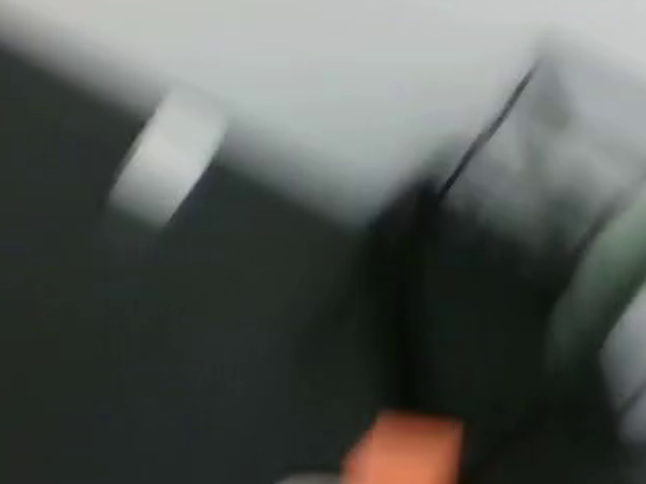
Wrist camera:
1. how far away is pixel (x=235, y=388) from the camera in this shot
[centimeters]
About 56.5 centimeters.
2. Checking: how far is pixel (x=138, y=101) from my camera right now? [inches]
About 27.3 inches.
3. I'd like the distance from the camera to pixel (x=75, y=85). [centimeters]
About 67.9 centimeters.
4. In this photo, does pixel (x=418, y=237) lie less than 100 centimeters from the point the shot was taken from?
Yes.
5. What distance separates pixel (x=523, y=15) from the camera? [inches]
About 27.8 inches.
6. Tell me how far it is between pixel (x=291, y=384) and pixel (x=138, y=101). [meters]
About 0.200 meters.
